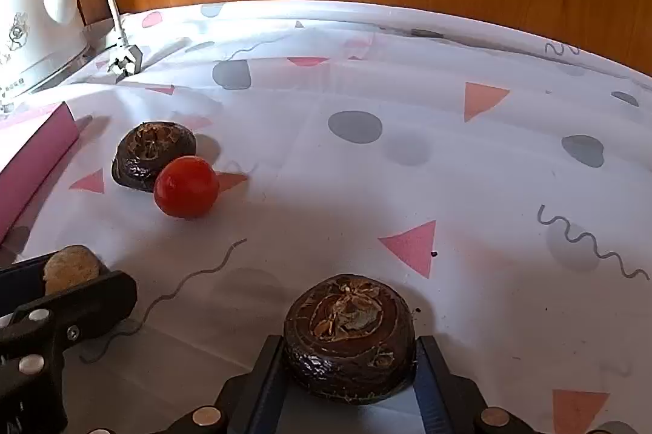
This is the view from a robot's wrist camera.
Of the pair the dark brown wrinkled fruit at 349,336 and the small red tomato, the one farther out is the small red tomato.
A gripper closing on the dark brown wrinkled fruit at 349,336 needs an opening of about 4 centimeters.
